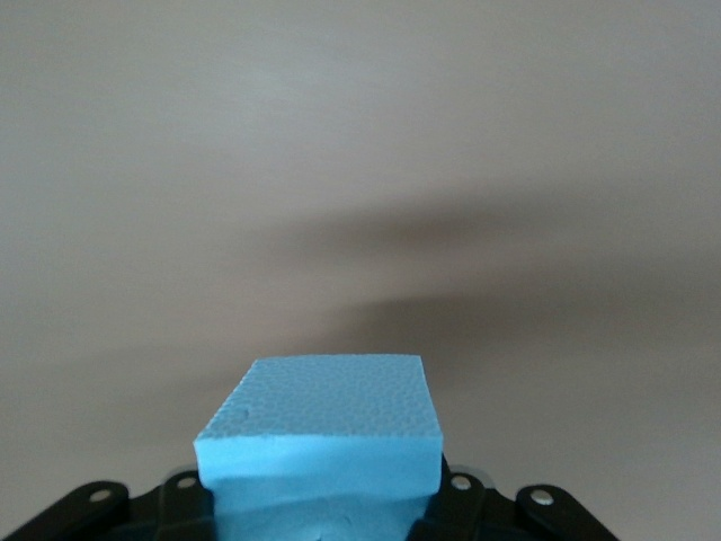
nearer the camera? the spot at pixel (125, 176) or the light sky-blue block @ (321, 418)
light sky-blue block @ (321, 418)
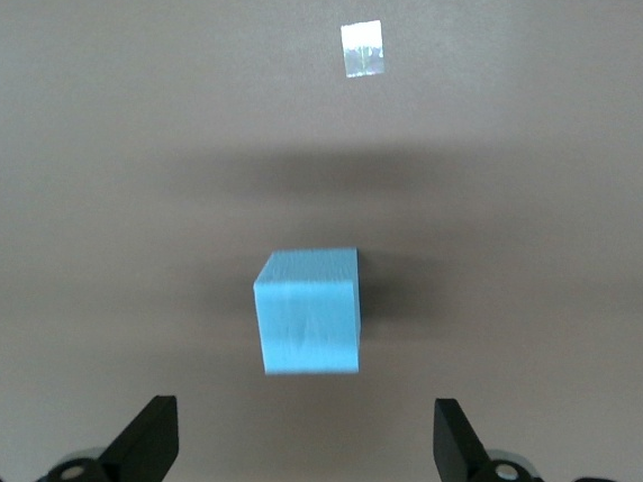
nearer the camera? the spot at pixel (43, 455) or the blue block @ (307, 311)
blue block @ (307, 311)
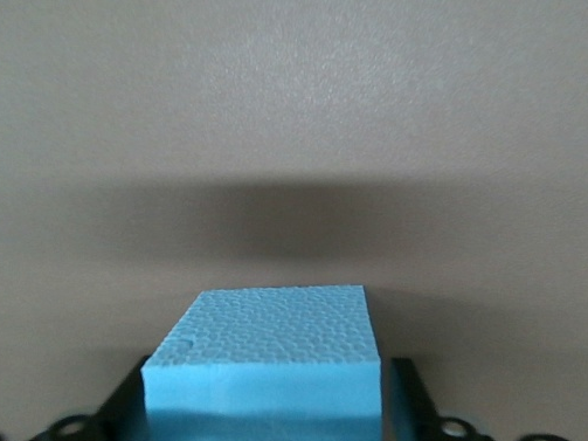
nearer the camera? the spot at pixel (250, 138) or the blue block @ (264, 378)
blue block @ (264, 378)
